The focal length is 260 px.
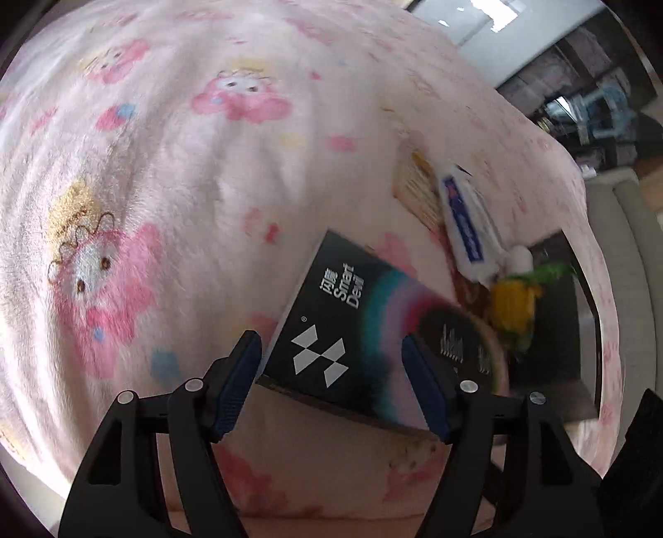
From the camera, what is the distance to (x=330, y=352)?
12.1 centimetres

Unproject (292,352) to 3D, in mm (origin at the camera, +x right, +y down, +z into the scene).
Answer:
(-17, 39, 114)

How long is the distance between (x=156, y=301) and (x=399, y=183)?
21.7 centimetres

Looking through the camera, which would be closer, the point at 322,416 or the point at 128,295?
the point at 128,295

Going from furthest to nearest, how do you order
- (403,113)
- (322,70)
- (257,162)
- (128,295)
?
(403,113)
(322,70)
(257,162)
(128,295)

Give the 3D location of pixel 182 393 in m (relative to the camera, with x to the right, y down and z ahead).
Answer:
(-0.046, 0.039, 0.064)

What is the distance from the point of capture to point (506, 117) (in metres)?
0.67

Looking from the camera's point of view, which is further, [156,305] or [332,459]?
[332,459]

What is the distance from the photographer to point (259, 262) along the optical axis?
0.14 metres

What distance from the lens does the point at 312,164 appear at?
0.18 meters

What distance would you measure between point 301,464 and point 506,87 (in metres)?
2.13

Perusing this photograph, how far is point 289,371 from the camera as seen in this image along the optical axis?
11.0cm

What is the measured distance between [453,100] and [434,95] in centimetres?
8.1

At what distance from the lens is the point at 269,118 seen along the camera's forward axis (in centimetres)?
17.0

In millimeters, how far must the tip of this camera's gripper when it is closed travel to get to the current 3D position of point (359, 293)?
29

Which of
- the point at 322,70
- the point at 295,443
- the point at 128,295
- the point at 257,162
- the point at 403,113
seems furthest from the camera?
the point at 403,113

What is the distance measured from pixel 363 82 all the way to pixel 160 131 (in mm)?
247

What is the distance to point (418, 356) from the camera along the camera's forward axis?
92 millimetres

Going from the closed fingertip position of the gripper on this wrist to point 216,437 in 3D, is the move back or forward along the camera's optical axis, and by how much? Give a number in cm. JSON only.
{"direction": "back", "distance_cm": 7.3}

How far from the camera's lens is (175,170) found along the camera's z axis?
12.7cm

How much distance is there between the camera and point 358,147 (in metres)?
0.21

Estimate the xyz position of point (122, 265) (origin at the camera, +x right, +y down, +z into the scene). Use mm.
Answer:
(-108, -3, 100)

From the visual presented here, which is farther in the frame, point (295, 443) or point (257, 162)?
point (257, 162)

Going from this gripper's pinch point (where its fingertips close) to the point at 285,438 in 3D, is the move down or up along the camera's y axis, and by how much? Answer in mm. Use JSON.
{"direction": "down", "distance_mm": 62}

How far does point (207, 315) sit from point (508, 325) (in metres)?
0.25

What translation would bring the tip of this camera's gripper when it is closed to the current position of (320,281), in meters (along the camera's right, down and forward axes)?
(-0.005, -0.029, 0.003)

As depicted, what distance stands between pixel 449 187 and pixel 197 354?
0.27 meters
